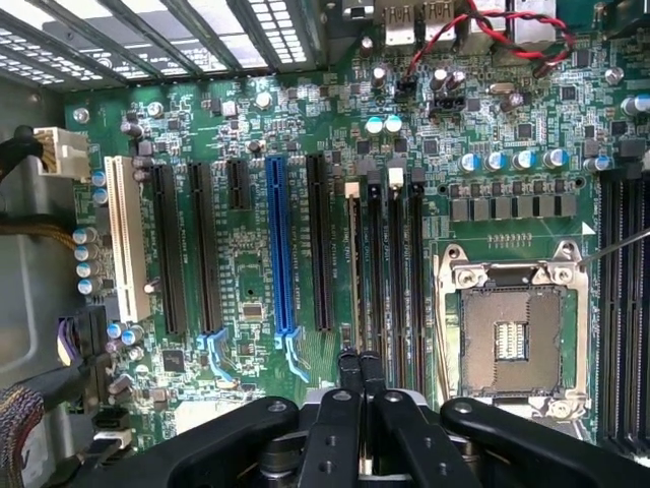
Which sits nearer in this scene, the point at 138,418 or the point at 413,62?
the point at 413,62

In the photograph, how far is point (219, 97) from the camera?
0.21m

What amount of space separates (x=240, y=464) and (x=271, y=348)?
4.99 inches

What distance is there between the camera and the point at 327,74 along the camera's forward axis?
20.2cm

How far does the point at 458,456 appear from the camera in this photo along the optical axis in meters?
0.08

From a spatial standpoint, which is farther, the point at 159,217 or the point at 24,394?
the point at 159,217

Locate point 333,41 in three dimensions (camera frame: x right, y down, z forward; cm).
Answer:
(0.5, -10.1, 19.4)

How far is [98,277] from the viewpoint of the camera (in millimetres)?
220

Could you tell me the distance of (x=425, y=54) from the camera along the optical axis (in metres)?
0.20

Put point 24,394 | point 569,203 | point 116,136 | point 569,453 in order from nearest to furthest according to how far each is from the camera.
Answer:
1. point 569,453
2. point 24,394
3. point 569,203
4. point 116,136

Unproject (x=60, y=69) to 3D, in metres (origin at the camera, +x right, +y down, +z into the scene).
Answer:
(-0.123, -0.083, 0.184)

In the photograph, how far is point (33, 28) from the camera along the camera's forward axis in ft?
0.48

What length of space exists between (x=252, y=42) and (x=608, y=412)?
246 mm

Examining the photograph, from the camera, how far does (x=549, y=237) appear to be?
7.84 inches

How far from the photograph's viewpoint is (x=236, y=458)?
0.09 metres

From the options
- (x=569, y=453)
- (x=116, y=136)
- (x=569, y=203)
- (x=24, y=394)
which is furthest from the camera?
(x=116, y=136)

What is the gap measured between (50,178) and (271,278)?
12.8 cm

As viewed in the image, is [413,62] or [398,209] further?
[398,209]

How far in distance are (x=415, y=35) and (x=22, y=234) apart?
209mm

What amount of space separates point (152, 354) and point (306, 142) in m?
0.14

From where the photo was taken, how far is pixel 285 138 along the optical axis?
205 millimetres

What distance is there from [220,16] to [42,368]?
189mm

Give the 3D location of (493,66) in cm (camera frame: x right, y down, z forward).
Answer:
(8.2, -8.9, 19.4)
